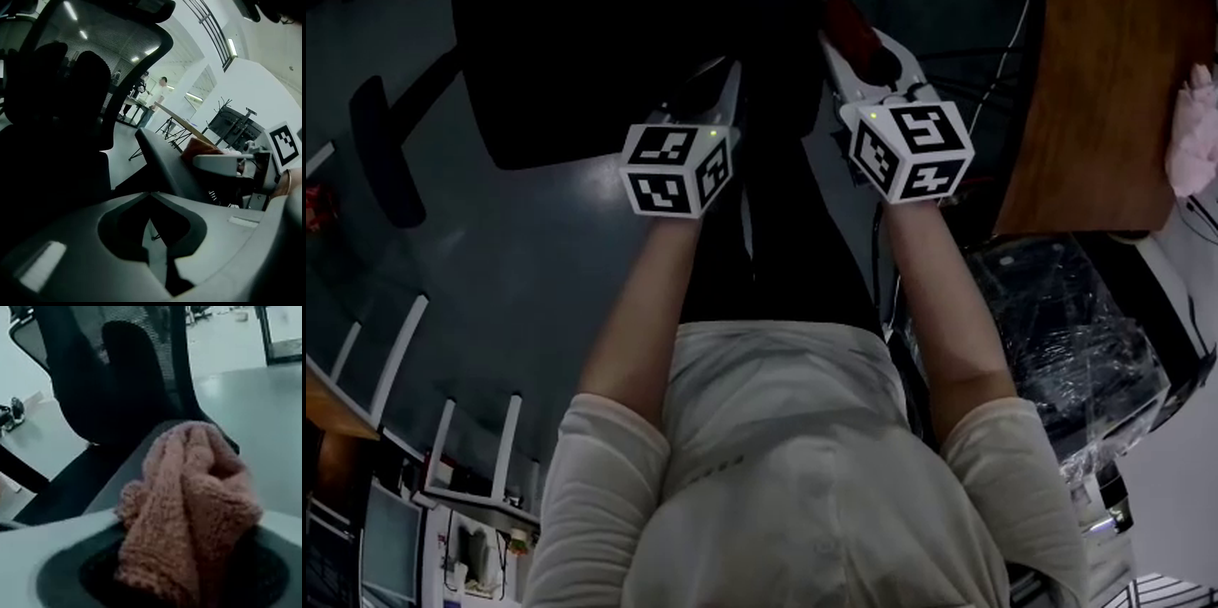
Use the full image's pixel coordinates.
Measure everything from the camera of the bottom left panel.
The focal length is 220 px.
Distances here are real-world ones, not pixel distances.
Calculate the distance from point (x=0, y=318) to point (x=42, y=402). 1.68 metres
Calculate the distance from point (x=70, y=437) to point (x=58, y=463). 0.38 metres
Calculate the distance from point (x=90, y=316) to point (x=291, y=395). 1.25 metres
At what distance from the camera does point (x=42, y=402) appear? 3.72 metres
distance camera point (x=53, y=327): 0.46 metres
